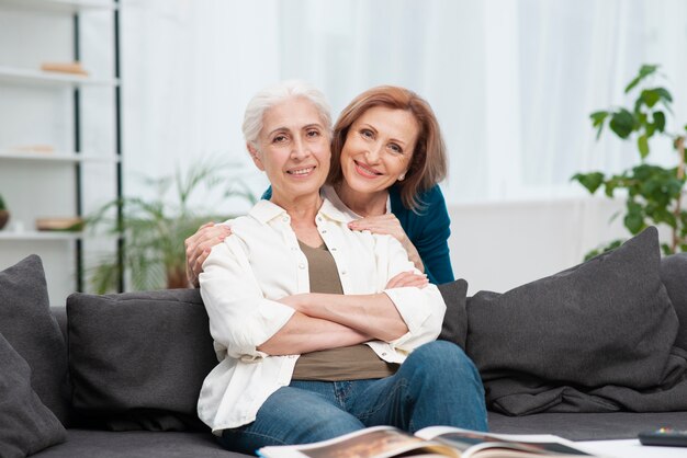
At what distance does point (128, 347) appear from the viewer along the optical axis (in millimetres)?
2369

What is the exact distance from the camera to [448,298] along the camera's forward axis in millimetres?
2596

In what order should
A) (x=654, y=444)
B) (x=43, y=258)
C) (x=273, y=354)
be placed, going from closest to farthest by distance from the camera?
1. (x=654, y=444)
2. (x=273, y=354)
3. (x=43, y=258)

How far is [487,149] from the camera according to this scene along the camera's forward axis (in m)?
4.87

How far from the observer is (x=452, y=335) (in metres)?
2.56

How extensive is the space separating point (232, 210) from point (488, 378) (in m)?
3.61

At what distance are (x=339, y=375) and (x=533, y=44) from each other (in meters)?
2.92

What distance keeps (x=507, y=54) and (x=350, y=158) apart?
7.95 feet

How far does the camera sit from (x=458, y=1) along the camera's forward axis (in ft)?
16.0

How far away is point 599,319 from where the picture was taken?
2545 millimetres

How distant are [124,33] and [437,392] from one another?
180 inches

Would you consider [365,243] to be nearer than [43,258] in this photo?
Yes

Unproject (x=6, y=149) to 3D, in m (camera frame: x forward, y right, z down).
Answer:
(5.27, -1.78, -0.42)

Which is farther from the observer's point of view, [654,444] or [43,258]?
[43,258]

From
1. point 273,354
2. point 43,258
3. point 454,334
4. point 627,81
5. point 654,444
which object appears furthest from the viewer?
point 43,258

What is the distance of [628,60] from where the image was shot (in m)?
4.58

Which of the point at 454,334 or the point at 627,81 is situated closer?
the point at 454,334

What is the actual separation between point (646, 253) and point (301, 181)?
0.95m

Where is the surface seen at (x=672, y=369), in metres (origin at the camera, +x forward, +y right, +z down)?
(2.59, 0.85, 0.37)

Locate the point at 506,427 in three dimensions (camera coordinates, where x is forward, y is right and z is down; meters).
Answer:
(2.34, 0.38, 0.47)

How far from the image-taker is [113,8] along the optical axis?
544 cm

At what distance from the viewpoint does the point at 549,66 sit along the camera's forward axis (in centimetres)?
468

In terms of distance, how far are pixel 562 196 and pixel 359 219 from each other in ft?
7.45
